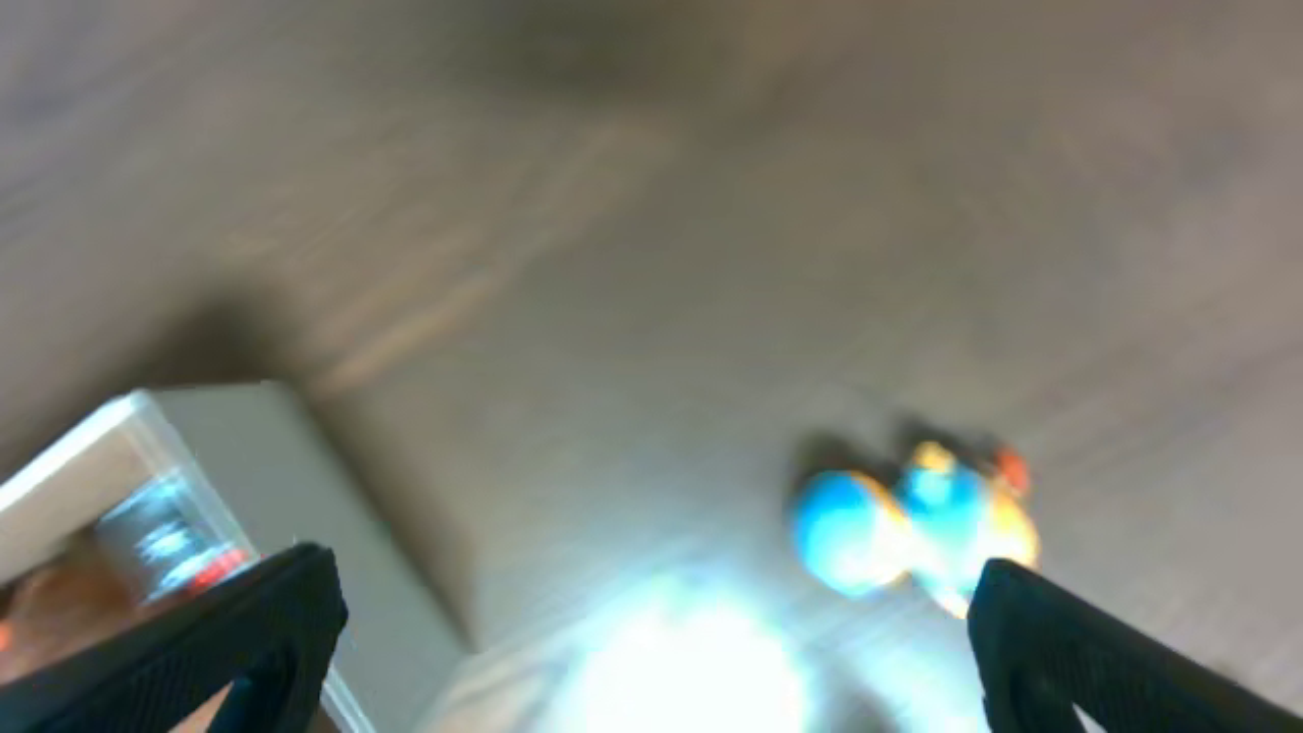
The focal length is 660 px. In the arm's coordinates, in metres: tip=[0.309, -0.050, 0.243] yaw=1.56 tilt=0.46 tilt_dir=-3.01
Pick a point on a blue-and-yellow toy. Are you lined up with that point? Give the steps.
Blue-and-yellow toy: pixel (925, 530)
Spot straight below the gripper: (680, 442)
Gap right in the image: about 0.114 m
Gap up in the image: about -0.036 m
Image right, in the arm's axes = (cos(yaw), sin(yaw)) = (cos(1.56), sin(1.56)) = (0.011, 1.000)
Image up, in the arm's axes = (-sin(yaw), cos(yaw)) = (-1.000, 0.011)
Move = gap right * image right + gap up * image up = 0.114 * (0.011, 1.000) + (-0.036) * (-1.000, 0.011) = (0.037, 0.114) m
Goal = tip + move = (0.309, -0.050) + (0.037, 0.114) = (0.346, 0.064) m
Length of the move = sqrt(0.037^2 + 0.114^2) = 0.120 m
Lined up (within 0.02 m)? 0.120 >= 0.02, so no
